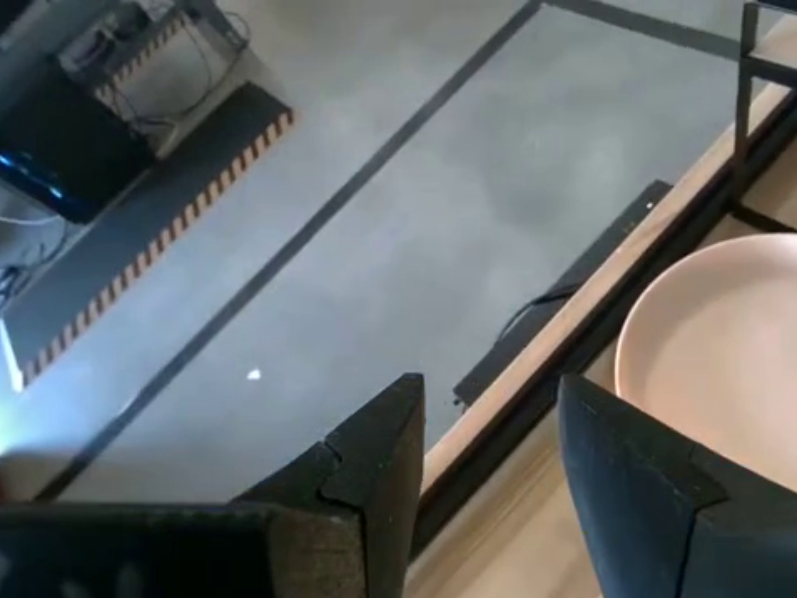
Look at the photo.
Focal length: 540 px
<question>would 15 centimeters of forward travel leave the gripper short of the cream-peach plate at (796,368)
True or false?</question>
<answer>True</answer>
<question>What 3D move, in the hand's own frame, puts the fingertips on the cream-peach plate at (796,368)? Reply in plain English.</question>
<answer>The fingertips will meet the cream-peach plate at (796,368) after a gripper-frame move of 19.9 centimeters right, 9.1 centimeters down and 19.7 centimeters forward.</answer>
